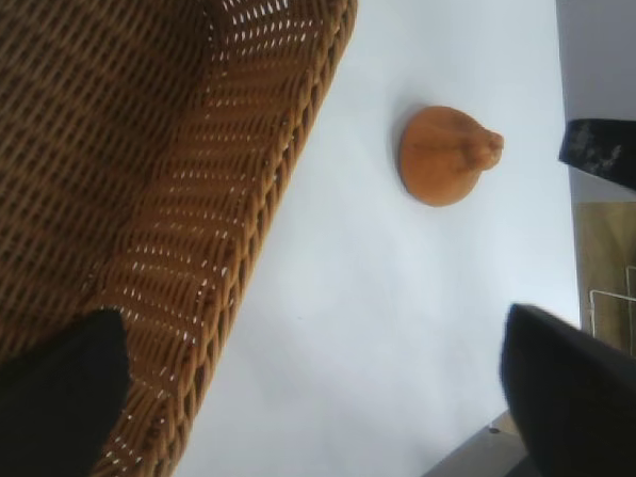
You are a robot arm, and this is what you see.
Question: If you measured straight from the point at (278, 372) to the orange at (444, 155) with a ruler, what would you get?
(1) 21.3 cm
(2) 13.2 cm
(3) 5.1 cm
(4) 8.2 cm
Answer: (1) 21.3 cm

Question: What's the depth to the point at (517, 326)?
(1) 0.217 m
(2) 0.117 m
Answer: (2) 0.117 m

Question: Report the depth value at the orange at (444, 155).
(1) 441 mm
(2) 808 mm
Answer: (1) 441 mm

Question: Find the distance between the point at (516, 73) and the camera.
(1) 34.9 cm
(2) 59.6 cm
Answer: (2) 59.6 cm

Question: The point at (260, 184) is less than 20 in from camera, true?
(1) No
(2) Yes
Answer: (2) Yes

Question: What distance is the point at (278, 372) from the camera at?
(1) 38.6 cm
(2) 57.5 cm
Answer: (1) 38.6 cm

